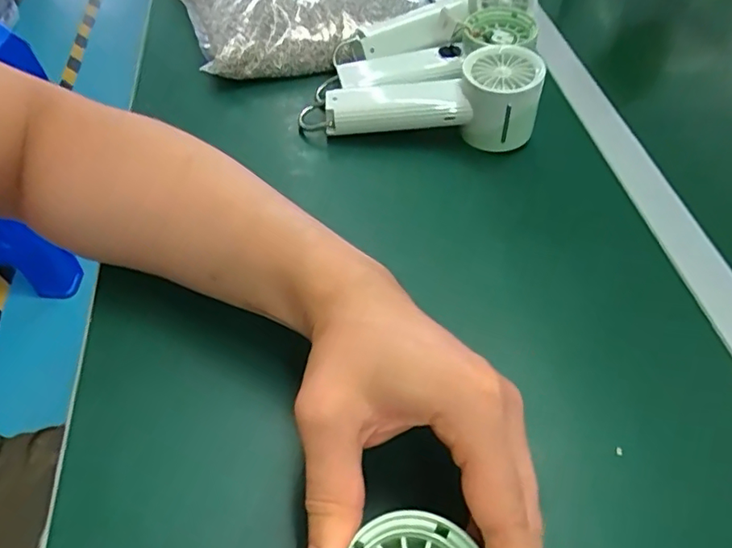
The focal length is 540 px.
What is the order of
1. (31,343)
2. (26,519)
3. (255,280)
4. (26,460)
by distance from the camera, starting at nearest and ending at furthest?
(255,280)
(26,519)
(26,460)
(31,343)

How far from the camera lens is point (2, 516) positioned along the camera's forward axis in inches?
15.19

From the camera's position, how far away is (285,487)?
285 millimetres

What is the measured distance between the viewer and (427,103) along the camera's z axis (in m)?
0.46

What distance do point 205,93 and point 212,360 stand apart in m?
0.30

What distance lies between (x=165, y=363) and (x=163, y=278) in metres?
0.05

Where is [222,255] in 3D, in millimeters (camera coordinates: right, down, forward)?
(-73, -9, 279)

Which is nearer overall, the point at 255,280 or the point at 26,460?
the point at 255,280

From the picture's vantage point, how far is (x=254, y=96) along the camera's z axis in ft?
1.64

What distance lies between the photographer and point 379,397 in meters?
0.22

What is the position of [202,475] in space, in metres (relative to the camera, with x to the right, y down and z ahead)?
(-0.091, 0.112, 0.303)

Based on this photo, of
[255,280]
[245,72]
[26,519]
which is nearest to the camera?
[255,280]

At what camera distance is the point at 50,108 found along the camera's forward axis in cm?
31.6

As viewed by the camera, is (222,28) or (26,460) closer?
(26,460)

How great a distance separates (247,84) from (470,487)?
0.42 metres

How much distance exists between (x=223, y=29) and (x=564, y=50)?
1.217ft

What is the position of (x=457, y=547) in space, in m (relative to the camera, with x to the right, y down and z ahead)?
(0.036, 0.108, 0.215)

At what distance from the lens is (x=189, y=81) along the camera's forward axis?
51.8 cm

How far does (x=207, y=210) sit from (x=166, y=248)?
39 mm

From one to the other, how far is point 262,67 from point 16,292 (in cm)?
107.5

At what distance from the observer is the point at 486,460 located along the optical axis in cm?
20.2

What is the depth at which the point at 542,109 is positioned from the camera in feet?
1.60
